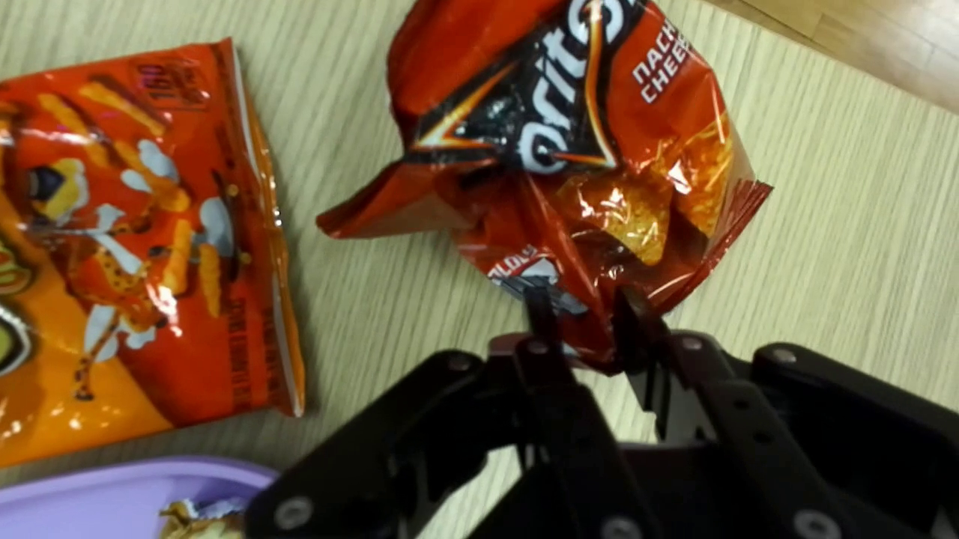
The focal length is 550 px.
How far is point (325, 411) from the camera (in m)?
0.187
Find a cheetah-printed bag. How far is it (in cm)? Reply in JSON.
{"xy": [150, 247], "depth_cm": 14.6}
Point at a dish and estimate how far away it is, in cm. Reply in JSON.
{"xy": [89, 498], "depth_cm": 17.0}
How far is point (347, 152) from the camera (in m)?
0.185
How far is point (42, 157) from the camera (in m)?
0.125
